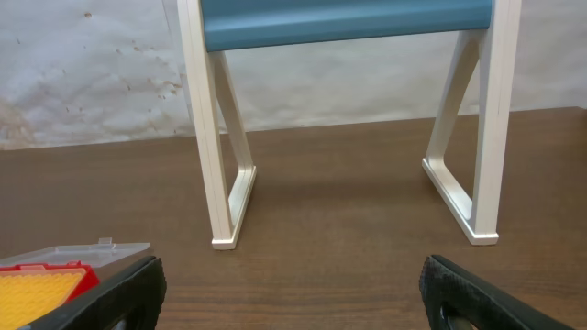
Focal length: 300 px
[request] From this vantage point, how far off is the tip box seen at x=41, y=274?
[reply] 25.9 centimetres.
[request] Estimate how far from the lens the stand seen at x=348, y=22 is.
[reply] 27.0 centimetres.
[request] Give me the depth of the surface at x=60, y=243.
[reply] 37.9 centimetres.
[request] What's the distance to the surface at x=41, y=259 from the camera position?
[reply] 35.3 centimetres.
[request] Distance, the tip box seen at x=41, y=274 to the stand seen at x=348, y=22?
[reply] 35.1 centimetres.
